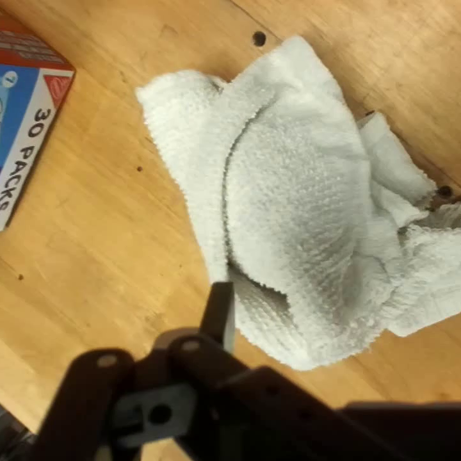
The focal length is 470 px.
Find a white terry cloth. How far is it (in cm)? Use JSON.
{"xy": [349, 264], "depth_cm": 25.8}
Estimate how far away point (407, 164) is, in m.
0.290
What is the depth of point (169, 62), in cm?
33.8
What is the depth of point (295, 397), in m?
0.089
